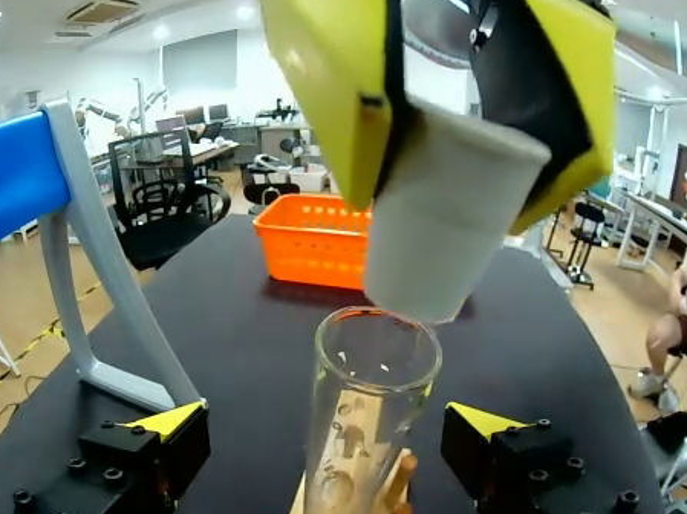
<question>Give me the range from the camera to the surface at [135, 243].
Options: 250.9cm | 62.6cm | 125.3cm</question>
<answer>125.3cm</answer>
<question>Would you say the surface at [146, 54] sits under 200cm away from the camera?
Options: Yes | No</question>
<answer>No</answer>
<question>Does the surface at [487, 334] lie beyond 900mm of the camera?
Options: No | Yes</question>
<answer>No</answer>
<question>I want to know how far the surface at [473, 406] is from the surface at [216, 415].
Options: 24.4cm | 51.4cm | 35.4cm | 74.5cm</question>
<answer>24.4cm</answer>
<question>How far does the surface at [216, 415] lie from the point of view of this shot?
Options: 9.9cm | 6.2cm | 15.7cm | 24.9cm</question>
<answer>24.9cm</answer>
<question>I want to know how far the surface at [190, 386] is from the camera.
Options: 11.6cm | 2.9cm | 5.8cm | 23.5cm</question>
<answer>23.5cm</answer>
